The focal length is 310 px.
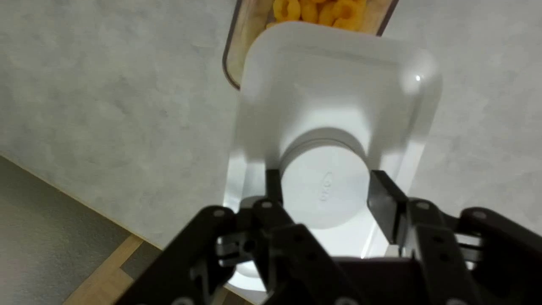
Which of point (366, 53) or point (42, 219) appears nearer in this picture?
point (366, 53)

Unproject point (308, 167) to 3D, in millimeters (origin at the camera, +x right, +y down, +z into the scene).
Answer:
(18, 7, 156)

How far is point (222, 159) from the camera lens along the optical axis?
45.3 cm

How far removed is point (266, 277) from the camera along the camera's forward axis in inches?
4.43

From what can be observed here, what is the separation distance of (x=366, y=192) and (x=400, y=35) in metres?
0.254

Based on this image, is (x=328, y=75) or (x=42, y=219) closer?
(x=328, y=75)

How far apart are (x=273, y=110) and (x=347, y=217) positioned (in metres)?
0.070

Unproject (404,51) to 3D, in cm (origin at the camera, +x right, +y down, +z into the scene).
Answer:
(6.3, -5.0, 15.0)

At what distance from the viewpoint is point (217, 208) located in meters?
0.117

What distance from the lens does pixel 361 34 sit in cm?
14.6

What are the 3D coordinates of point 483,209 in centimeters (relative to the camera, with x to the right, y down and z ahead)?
(8.1, 2.1, 11.9)

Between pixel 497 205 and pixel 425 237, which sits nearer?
pixel 425 237

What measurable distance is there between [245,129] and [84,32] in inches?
14.74

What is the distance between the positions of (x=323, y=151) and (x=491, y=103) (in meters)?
0.311

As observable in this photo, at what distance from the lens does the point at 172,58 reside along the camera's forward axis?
0.404 m

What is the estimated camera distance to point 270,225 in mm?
107

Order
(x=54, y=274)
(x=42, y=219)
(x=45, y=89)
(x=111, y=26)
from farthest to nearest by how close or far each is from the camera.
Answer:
1. (x=54, y=274)
2. (x=42, y=219)
3. (x=45, y=89)
4. (x=111, y=26)

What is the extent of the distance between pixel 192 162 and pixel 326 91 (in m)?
0.346

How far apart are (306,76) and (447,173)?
330 millimetres

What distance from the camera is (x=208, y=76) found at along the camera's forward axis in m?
0.406

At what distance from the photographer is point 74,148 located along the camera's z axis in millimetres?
496

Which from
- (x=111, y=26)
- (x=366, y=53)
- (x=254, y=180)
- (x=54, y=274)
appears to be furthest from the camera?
(x=54, y=274)

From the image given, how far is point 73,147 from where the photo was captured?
19.49 inches
